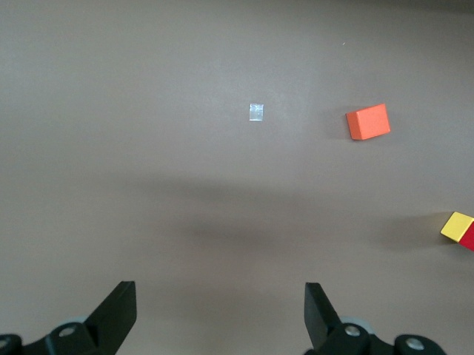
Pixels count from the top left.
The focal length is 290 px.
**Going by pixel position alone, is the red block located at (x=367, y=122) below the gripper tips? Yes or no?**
no

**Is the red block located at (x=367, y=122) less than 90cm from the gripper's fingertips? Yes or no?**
yes

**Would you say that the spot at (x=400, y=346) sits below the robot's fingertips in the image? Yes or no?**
yes

